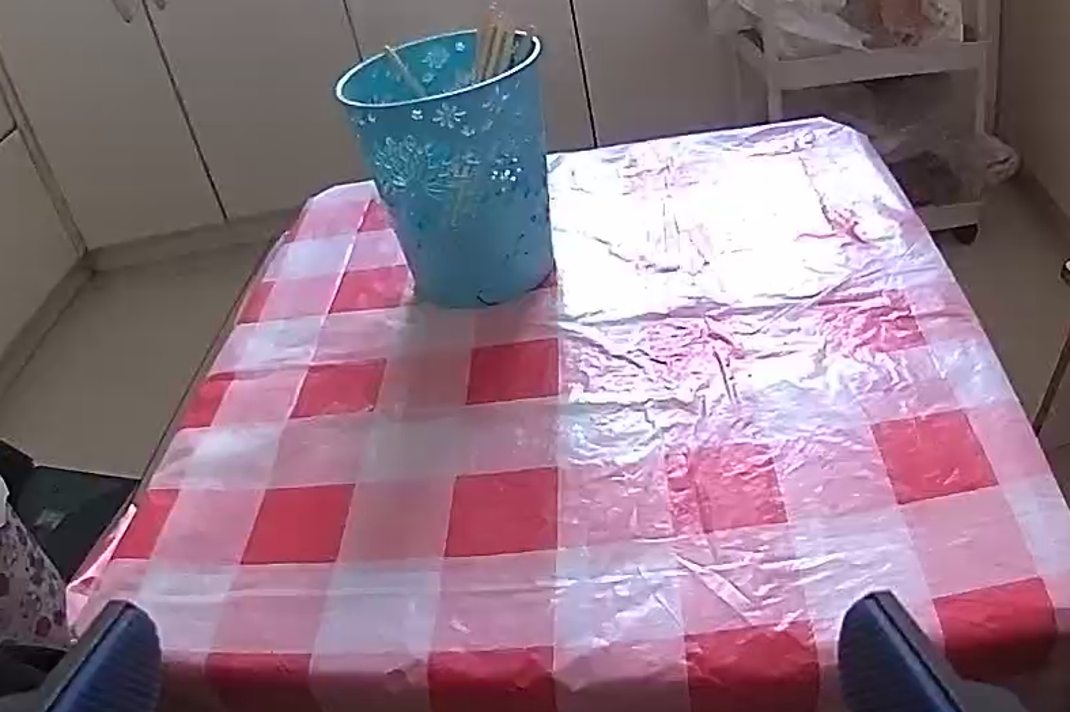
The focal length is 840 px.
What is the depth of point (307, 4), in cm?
130.8
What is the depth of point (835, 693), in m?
0.315
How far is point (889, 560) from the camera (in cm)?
34.2
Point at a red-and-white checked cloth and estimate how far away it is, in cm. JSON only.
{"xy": [544, 555], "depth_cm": 39.2}
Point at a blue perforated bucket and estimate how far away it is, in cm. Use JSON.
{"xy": [461, 155], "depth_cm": 48.8}
